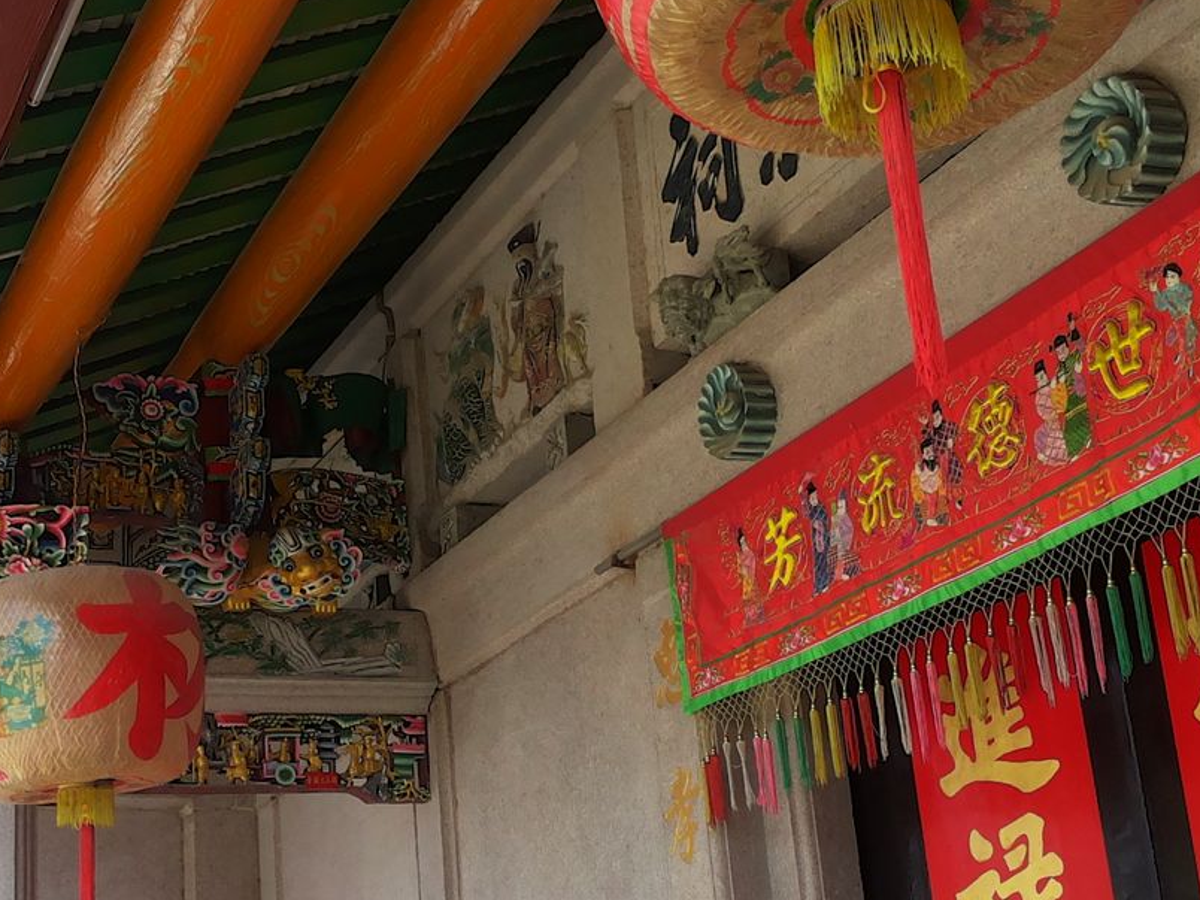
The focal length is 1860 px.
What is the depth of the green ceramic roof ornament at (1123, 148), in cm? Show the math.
Opposite edges: (1127, 71), (1127, 208)
Real size ~ 25.4 cm
Size in pixels = 208 - 71 = 137 px
Distance from the camera = focal length * real size / size in pixels = 1860 * 25.4 / 137 = 344.8 cm
